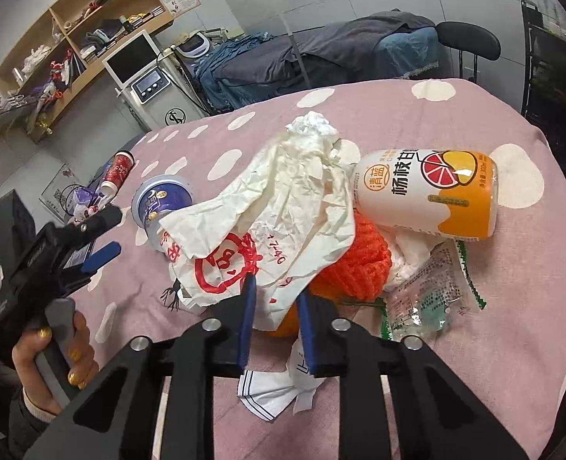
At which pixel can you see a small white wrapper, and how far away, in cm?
(272, 393), 13.3 cm
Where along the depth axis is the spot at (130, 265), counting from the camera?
32.9 cm
